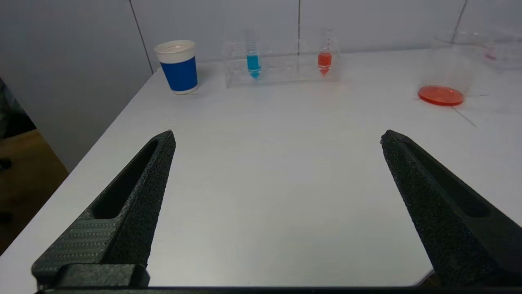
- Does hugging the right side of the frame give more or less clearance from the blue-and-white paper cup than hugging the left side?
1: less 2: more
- 2
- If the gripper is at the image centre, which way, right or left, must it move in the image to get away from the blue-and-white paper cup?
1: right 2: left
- 1
